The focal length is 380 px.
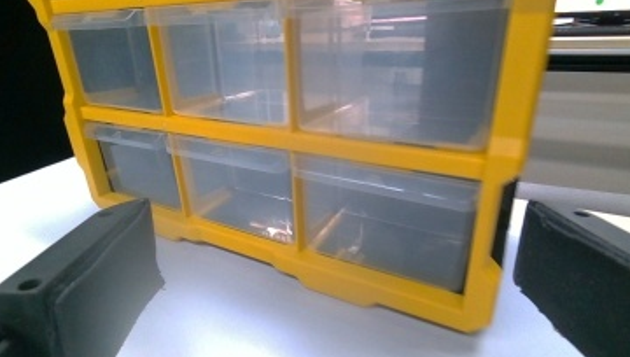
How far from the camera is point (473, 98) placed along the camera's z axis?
0.650 ft

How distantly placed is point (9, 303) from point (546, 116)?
1400mm

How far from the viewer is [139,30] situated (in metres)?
0.293

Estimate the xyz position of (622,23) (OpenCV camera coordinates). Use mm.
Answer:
(1039, -525, 1336)

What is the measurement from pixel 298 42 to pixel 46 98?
135.3cm

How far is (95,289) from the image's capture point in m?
0.067

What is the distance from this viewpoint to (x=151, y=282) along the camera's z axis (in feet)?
0.294

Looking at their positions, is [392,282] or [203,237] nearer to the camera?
[392,282]

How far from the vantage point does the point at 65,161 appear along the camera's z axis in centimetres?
57.4

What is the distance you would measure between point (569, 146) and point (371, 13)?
4.136 ft

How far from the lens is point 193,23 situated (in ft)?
0.849

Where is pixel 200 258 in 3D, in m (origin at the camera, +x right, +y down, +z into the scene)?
(-0.101, 0.070, 0.329)

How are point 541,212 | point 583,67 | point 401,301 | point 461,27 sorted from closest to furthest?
point 541,212 → point 461,27 → point 401,301 → point 583,67

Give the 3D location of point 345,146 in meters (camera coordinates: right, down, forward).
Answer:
(0.019, -0.020, 0.237)

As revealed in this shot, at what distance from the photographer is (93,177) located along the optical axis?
0.386 meters

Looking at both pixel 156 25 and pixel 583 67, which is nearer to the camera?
pixel 156 25

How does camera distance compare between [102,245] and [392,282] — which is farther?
[392,282]

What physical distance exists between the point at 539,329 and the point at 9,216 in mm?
520

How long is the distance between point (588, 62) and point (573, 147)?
335 millimetres

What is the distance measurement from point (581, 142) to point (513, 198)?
1.220m

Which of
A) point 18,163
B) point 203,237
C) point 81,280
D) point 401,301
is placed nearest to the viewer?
point 81,280

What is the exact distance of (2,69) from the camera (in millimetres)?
1115

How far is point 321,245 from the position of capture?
0.285 meters
